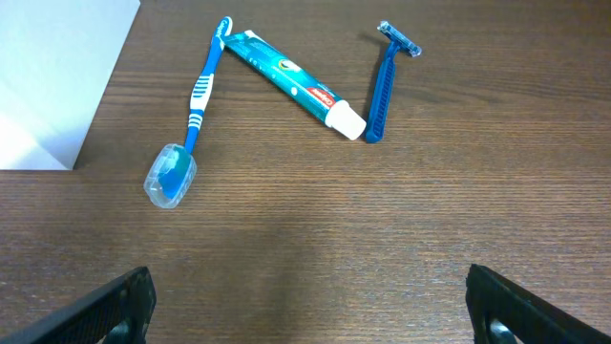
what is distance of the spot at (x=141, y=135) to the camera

The camera is 22.5 centimetres from the spot at (x=141, y=135).

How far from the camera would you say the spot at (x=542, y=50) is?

It's about 29.0 centimetres away.

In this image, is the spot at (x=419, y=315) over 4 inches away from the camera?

Yes.

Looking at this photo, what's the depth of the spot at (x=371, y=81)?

26.1 centimetres from the camera.

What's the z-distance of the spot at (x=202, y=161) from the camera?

Its depth is about 21.6 centimetres.

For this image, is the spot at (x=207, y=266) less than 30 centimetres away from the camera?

Yes.

